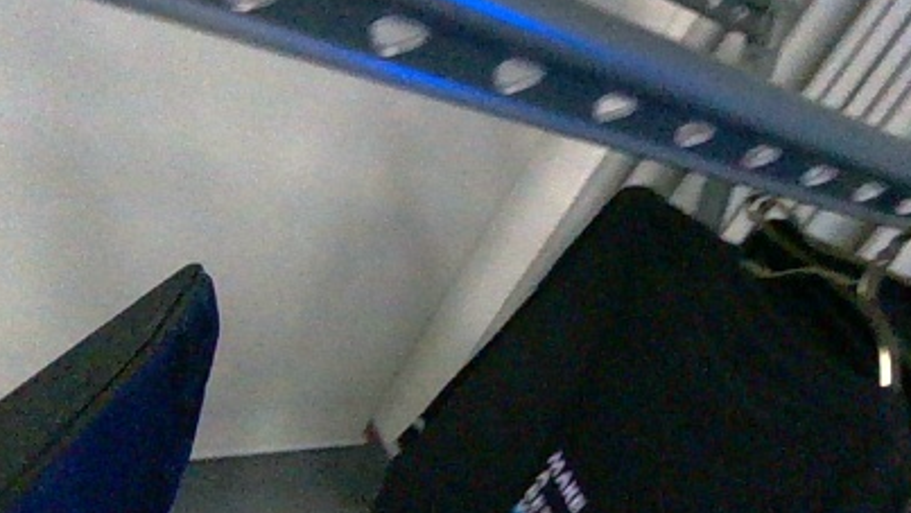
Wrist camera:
left or right of the jaws: the rail located at <450, 14>
Answer in JSON. -> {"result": "left"}
If the end effector travels 9 cm straight along where it's pointed, does it stop short of the rail located at <450, 14>? Answer in JSON. -> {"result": true}
